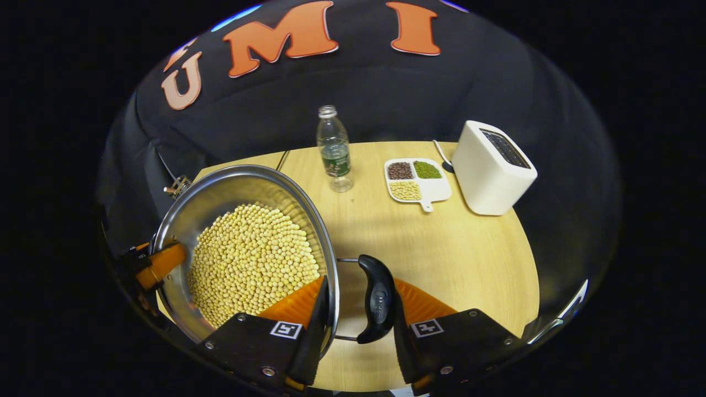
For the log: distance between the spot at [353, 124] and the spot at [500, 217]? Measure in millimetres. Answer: approx 548 millimetres
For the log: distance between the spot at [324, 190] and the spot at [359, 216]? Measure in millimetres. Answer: approx 125 millimetres
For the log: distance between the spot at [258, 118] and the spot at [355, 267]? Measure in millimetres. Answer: approx 629 millimetres
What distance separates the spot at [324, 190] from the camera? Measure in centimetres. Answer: About 44.7 centimetres.
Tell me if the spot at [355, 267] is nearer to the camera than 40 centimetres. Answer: Yes
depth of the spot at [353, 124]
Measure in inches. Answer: 21.6 inches.
